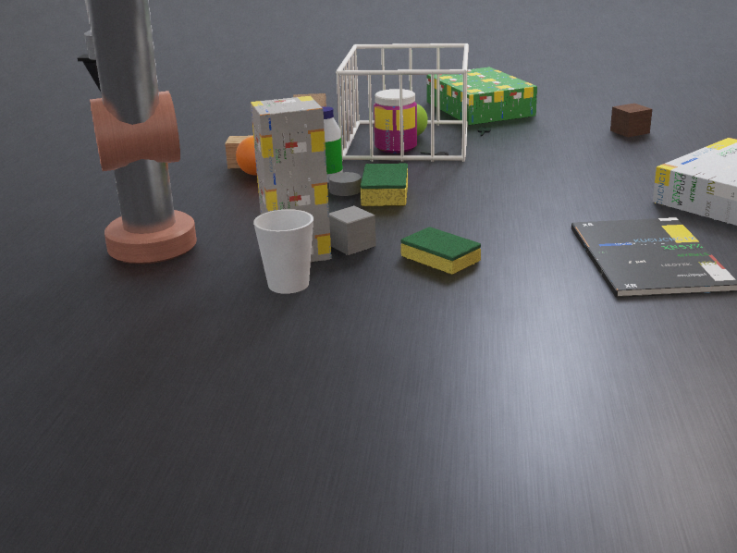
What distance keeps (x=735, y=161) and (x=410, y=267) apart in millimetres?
548

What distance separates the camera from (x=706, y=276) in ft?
3.543

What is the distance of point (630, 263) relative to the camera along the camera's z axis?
44.13 inches

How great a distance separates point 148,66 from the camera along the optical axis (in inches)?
43.13

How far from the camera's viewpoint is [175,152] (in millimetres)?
1162

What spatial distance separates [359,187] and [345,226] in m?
0.249

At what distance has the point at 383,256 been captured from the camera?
3.902 feet

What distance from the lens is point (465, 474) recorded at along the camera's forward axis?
764mm

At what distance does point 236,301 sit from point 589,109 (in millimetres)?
1043

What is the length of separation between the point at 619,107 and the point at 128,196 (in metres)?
0.949

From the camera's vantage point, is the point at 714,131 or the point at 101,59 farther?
the point at 714,131

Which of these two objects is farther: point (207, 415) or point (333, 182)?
point (333, 182)

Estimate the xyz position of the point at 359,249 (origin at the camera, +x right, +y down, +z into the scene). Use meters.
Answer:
(-0.013, -0.037, 1.203)

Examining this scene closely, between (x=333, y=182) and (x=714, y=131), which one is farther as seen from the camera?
(x=714, y=131)

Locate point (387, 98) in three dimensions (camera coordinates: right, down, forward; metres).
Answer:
(0.034, -0.315, 1.564)

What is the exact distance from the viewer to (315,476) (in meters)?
0.769

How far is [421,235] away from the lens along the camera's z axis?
3.890ft
